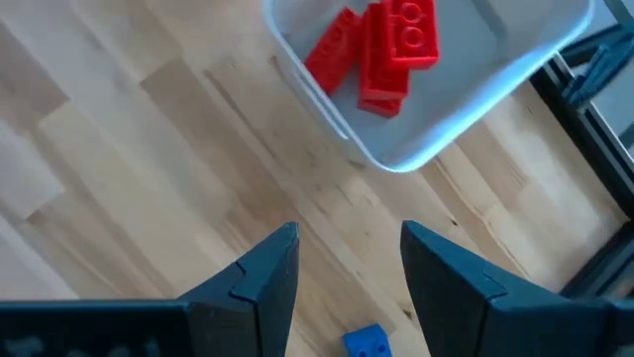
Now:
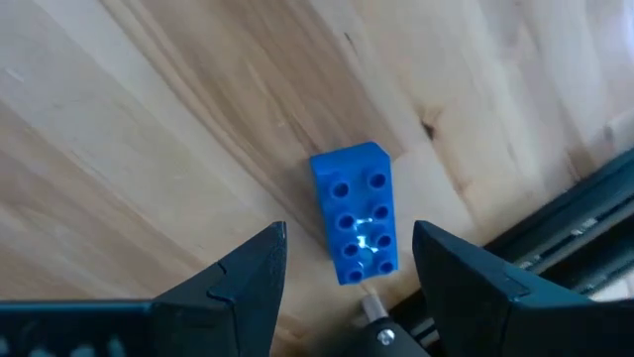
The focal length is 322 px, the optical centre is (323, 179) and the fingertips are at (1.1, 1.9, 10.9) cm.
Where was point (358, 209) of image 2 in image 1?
out of view
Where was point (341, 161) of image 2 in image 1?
[361, 337]
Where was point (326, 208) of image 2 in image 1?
out of view
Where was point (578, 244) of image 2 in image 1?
out of view
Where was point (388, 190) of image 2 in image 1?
[388, 353]
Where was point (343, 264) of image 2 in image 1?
out of view
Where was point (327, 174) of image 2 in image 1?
[354, 345]
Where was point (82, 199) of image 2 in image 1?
out of view
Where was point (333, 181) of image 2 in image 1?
[358, 350]
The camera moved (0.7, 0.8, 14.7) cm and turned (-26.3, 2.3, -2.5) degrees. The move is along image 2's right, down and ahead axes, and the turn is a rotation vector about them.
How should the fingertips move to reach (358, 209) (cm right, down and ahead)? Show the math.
Match in image 1: out of view, so can't triangulate
Depth by eye ≈ 14.0 cm
Right of the camera = (x − centre x) × depth ÷ focal length = (358 − 323) × 14.0 ÷ 322 = 1.5 cm
Down from the camera = (y − centre y) × depth ÷ focal length = (209 − 179) × 14.0 ÷ 322 = 1.3 cm
From the fingertips = (right, down, depth) − fingertips = (1.5, 1.3, 14.0) − (1.1, 1.9, 10.9) = (0.4, -0.6, 3.1) cm
Between the fingers? no
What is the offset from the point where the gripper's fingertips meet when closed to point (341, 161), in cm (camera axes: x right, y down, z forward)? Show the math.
Match in image 1: (361, 337)
Lens distortion: small
Without the rotation = (361, 337) rotated by (26.3, -2.3, 2.5) degrees = (341, 179)
Shift in y = 179 − 161 = 18 px
Pixels from centre = 179 − 179 = 0 px
Depth = (focal length × move down − pixels from centre × move ahead) ÷ shift = (322 × 0.8 − 0 × 14.7) ÷ 18 = (257.6 − 0) ÷ 18 = 257.6 ÷ 18 = 14.3 cm
Right of the camera = (x − centre x) × depth ÷ focal length = (341 − 323) × 14.3 ÷ 322 = 0.8 cm
Down from the camera = (y − centre y) × depth ÷ focal length = (161 − 179) × 14.3 ÷ 322 = -0.8 cm
From the fingertips = (right, down, depth) − fingertips = (0.8, -0.8, 14.3) − (1.1, 1.9, 10.9) = (-0.3, -2.7, 3.4) cm
Between the fingers? no
